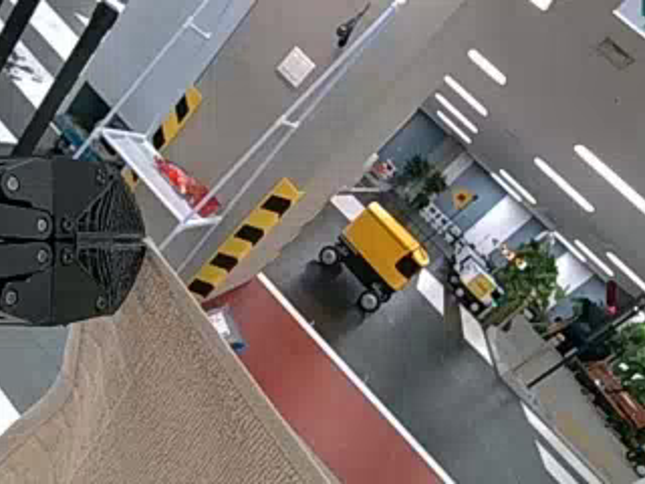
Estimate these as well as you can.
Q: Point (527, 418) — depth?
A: 536.6 centimetres.
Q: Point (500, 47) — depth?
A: 489.1 centimetres.
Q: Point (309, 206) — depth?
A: 232.2 centimetres.
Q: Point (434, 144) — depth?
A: 937.8 centimetres.
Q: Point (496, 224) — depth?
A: 937.4 centimetres.
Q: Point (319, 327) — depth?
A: 305.9 centimetres.
